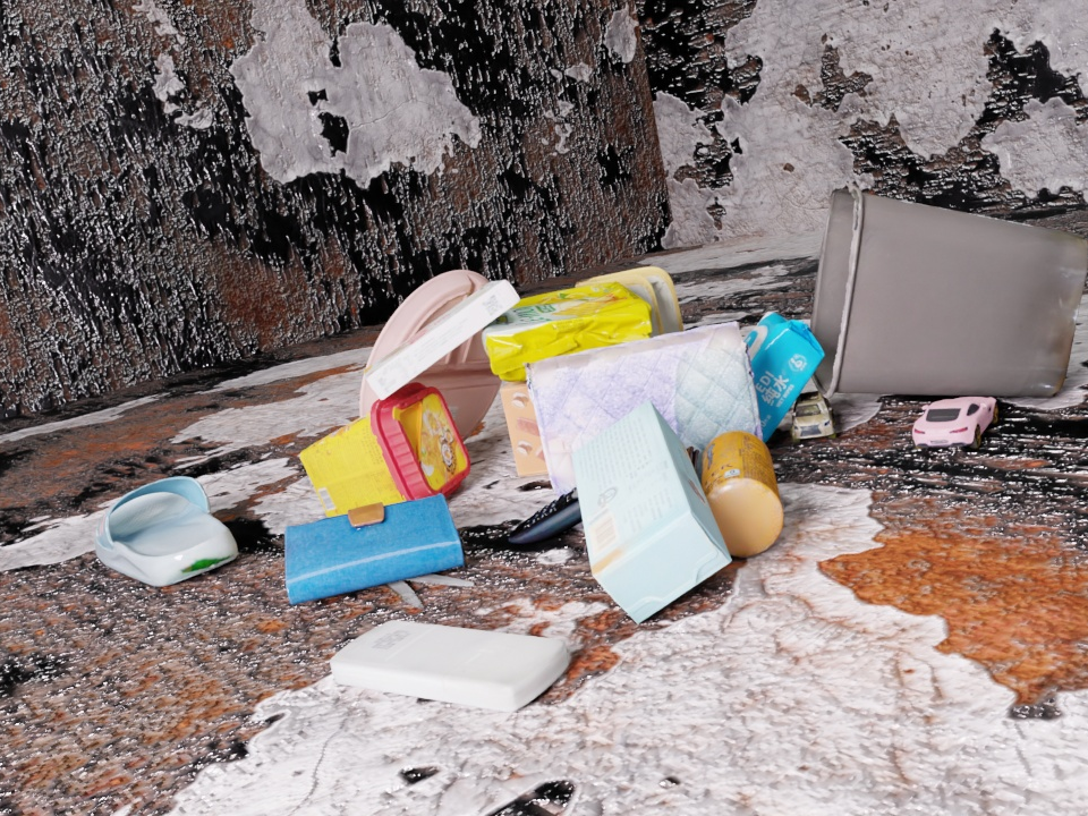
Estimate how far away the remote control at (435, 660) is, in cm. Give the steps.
Edge pixels: (338, 651), (560, 676)
Physical span parallel to the image plane: about 13.3 cm
Apparent span = sqrt((560 - 338)^2 + (676 - 651)^2) = 223 px
Focal length: about 1040 px
Depth = focal length * physical span / apparent span = 1040 * 13.3 / 223 = 62.0 cm
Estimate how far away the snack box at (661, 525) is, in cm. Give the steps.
Edge pixels: (589, 439), (689, 590)
Physical span parallel to the image plane: about 12.4 cm
Apparent span = sqrt((689 - 589)^2 + (590 - 439)^2) = 181 px
Depth = focal length * physical span / apparent span = 1040 * 12.4 / 181 = 71.2 cm
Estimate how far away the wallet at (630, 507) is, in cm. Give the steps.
Edge pixels: (585, 532), (687, 482)
Physical span parallel to the image plane: about 9.0 cm
Apparent span = sqrt((687 - 585)^2 + (532 - 482)^2) = 114 px
Depth = focal length * physical span / apparent span = 1040 * 9.0 / 114 = 82.1 cm
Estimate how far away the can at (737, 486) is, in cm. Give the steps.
Edge pixels: (727, 431), (755, 554)
Physical span parallel to the image plane: about 9.5 cm
Apparent span = sqrt((755 - 727)^2 + (554 - 431)^2) = 126 px
Depth = focal length * physical span / apparent span = 1040 * 9.5 / 126 = 78.4 cm
